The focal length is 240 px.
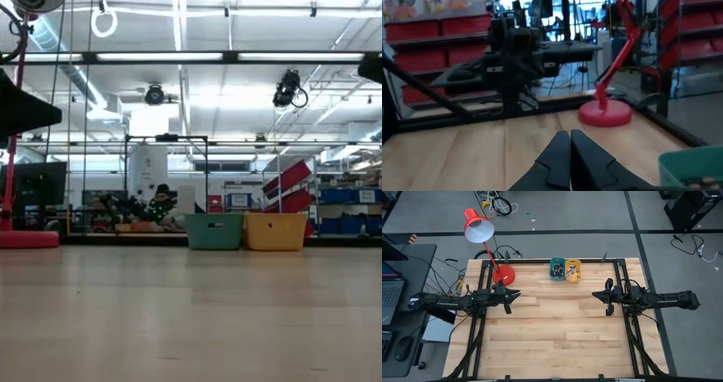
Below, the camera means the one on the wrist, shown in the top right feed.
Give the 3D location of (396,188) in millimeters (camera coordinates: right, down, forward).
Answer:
(-297, 178, 436)

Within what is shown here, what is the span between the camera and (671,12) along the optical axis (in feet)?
10.225

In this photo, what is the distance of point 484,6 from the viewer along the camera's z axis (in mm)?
2505

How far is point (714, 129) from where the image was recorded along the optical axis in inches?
91.78

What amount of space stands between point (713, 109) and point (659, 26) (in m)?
1.311

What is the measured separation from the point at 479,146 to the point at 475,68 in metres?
0.592

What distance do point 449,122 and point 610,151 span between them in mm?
478

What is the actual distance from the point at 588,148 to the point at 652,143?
507 millimetres

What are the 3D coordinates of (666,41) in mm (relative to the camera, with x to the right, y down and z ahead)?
(1501, -708, 3237)

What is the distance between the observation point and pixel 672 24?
3.135 meters

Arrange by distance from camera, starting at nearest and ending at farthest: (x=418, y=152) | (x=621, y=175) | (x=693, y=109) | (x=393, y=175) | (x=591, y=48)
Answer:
(x=621, y=175) → (x=393, y=175) → (x=418, y=152) → (x=591, y=48) → (x=693, y=109)

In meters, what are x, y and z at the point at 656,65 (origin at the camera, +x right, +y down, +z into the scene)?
(1.410, -0.400, 3.337)

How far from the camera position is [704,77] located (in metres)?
3.405

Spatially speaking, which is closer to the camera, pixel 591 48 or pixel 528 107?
pixel 528 107

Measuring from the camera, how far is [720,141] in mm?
2112

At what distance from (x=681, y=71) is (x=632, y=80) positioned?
2.149 feet

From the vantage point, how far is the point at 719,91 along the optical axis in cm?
330.4

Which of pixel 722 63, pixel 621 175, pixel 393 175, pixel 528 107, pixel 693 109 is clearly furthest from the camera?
pixel 722 63

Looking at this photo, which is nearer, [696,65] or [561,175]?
[561,175]

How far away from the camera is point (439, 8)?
2.348 meters

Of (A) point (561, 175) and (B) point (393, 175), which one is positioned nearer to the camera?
(A) point (561, 175)

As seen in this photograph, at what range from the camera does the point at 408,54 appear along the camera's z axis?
2384 millimetres

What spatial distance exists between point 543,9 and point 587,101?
54.9cm
